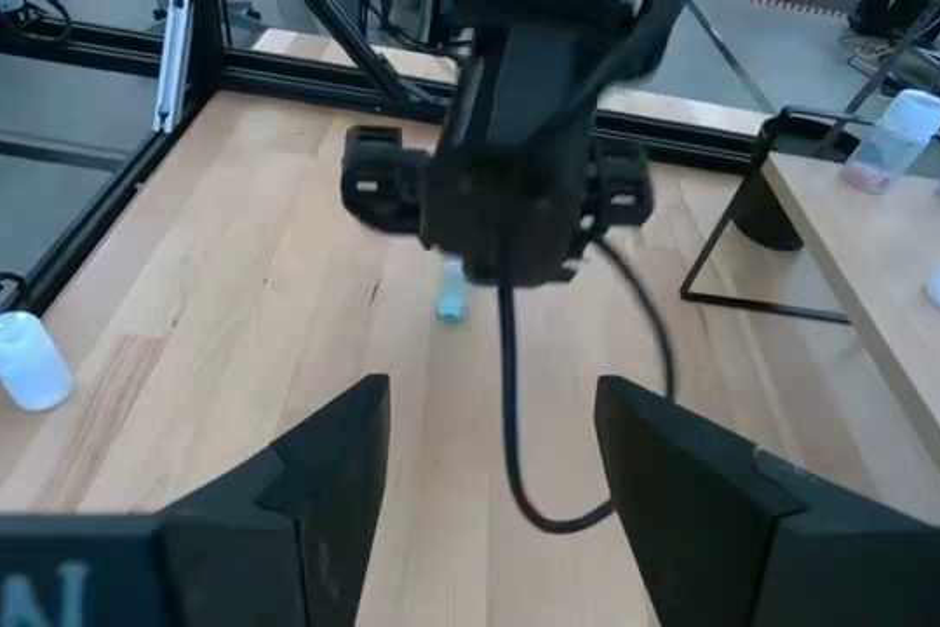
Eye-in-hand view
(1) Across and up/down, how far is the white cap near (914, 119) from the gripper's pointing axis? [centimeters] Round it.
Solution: Right by 30 centimeters, then up by 4 centimeters
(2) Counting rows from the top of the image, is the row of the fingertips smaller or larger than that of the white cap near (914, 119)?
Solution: Larger
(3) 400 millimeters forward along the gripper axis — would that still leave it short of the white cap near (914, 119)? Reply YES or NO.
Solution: NO
